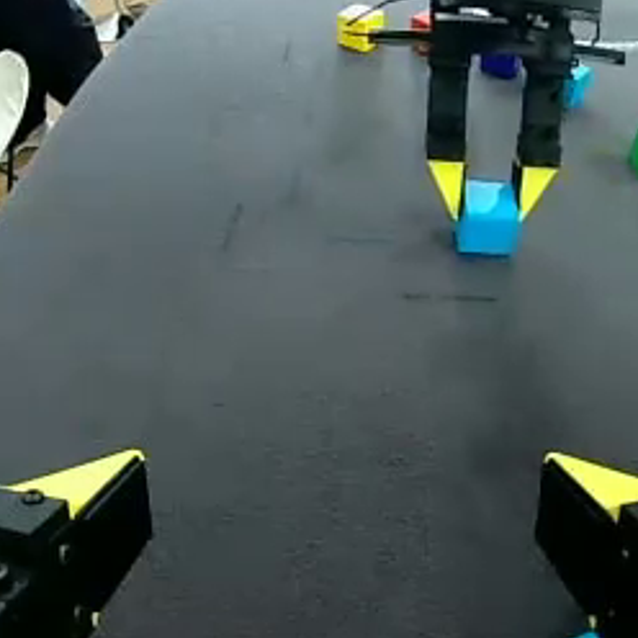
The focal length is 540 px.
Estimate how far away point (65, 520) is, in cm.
7.2
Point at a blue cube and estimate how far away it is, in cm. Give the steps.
Pixel: (490, 219)
Edge pixels: (485, 253), (492, 181)
Apparent span = sqrt((492 - 485)**2 + (253 - 181)**2) = 72 px
Physical span ~ 4.1 cm
Depth = focal length * physical span / apparent span = 540 * 4.1 / 72 = 30.8 cm
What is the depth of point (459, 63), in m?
0.259
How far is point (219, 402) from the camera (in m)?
0.249
